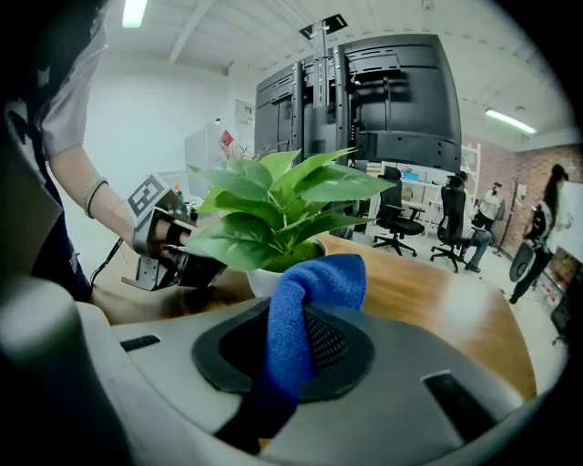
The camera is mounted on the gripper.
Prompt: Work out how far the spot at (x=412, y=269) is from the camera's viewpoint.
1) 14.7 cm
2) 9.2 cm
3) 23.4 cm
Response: 3)

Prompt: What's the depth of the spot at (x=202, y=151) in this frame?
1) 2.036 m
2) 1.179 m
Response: 2)

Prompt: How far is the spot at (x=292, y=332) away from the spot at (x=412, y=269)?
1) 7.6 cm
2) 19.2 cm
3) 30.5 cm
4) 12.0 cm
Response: 3)

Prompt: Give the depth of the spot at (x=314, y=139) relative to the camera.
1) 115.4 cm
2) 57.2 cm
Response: 2)

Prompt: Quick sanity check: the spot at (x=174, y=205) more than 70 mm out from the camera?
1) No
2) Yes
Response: 2)

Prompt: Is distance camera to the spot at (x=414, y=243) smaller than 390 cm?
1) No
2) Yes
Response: 2)

